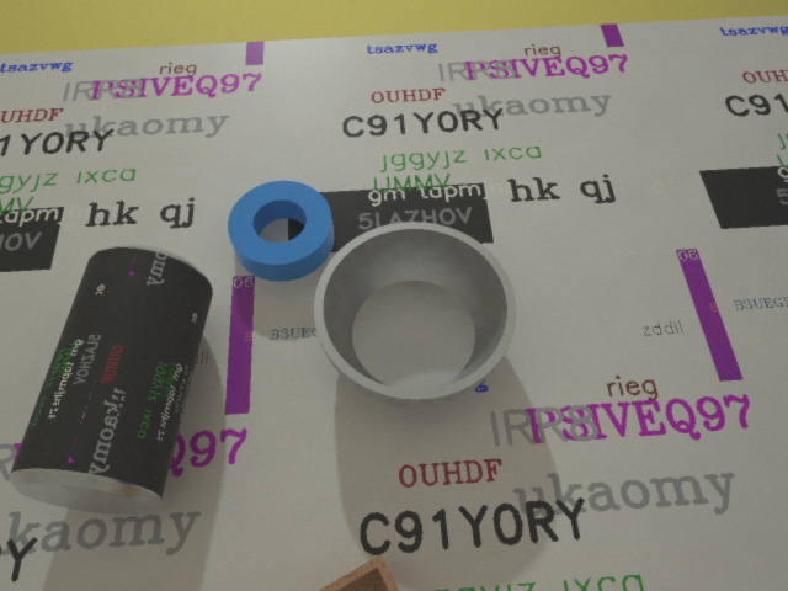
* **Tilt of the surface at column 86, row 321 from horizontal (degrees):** 18 degrees
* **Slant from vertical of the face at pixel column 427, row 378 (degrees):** 90 degrees
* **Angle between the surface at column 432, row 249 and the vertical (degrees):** 16 degrees
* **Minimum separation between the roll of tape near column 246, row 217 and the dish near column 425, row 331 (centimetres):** 2 cm
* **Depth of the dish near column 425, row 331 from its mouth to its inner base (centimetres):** 3 cm
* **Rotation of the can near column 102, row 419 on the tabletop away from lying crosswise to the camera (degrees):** 85 degrees
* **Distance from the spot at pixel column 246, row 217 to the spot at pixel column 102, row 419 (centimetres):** 15 cm
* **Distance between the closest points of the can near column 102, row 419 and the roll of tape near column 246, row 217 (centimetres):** 3 cm
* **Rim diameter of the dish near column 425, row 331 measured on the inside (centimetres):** 10 cm
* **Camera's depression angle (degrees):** 60 degrees
